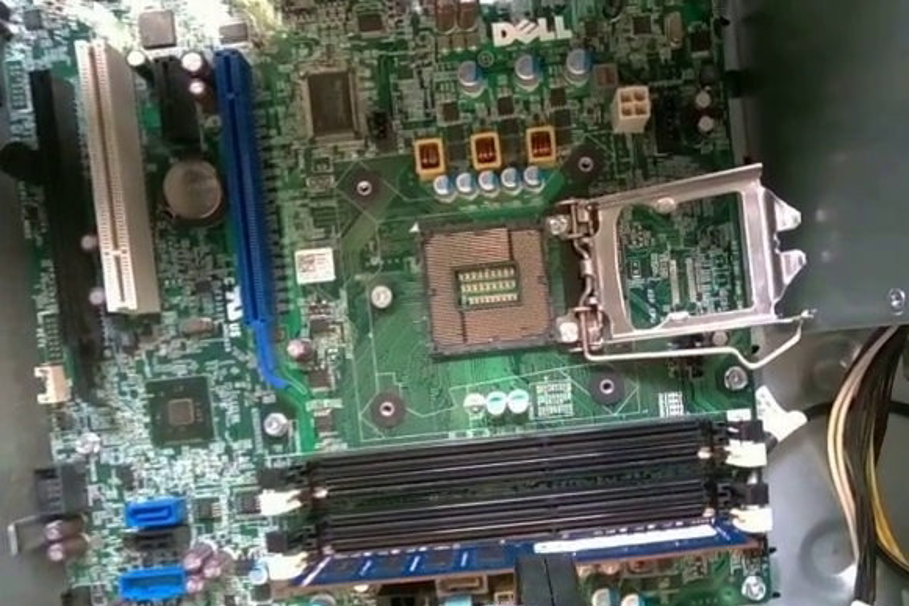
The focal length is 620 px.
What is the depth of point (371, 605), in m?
0.214
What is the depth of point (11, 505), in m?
0.199
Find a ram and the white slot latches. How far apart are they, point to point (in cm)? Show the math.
Ram: at (488, 558), depth ≈ 19.5 cm
White slot latches: at (750, 519), depth ≈ 19.2 cm
Gap across the image ≈ 8.2 cm
Depth gap = 19.5 − 19.2 = 0.3 cm
Straight-line distance = √(gap across the image² + depth gap²) = √(8.2² + 0.3²) = 8.2 cm
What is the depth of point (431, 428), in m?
0.210
